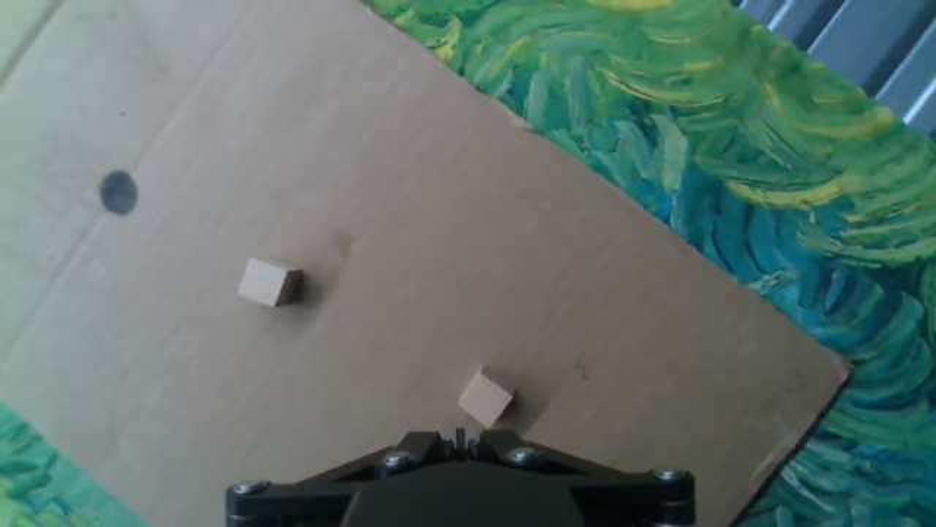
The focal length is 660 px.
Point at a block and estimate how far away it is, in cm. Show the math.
Pixel: (271, 278)
Endpoints: (244, 274), (296, 292)
Size in the image = sqrt((296 - 244)**2 + (292 - 274)**2) = 55 px
True size ~ 2.6 cm
Distance = focal length * true size / size in the image = 660 * 2.6 / 55 = 31.2 cm
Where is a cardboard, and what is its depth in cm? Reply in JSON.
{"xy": [316, 154], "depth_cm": 34.1}
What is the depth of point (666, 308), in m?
0.33
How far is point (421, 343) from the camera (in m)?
0.34
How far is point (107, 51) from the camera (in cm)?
34.9
